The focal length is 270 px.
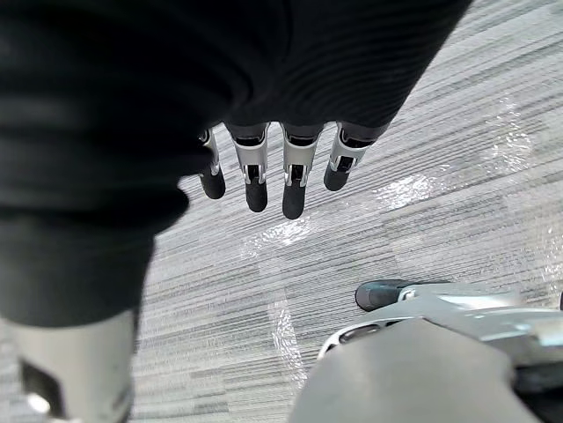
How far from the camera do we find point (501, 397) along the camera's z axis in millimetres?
98

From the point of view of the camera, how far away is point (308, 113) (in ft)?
0.23

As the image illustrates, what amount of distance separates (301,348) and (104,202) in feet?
2.02

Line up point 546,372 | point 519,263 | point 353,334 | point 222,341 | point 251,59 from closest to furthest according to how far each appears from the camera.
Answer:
point 251,59 → point 546,372 → point 353,334 → point 519,263 → point 222,341

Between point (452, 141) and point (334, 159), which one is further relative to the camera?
point (452, 141)

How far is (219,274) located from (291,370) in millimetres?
286

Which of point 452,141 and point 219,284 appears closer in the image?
point 452,141

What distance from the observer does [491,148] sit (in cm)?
49.4

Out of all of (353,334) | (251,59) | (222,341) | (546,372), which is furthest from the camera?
(222,341)

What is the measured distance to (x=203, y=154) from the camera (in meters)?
0.06

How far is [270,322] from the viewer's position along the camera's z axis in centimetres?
62.5

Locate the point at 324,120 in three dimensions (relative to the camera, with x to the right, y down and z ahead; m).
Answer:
(0.015, -0.030, 0.077)

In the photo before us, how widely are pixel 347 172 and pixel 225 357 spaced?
652 millimetres

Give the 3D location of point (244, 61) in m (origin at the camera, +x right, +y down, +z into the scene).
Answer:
(-0.005, -0.029, 0.048)

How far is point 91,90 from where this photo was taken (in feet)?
0.13

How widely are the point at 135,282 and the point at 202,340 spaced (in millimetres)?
718

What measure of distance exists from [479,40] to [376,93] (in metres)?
0.68

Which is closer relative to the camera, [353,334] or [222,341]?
[353,334]

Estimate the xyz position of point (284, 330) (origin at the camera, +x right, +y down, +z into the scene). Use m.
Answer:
(0.024, 0.247, 0.609)

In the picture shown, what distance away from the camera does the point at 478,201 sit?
49.3 cm

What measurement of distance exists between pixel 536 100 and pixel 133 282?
2.294 ft

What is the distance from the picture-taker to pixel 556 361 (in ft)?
0.36

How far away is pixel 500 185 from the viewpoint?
483 millimetres
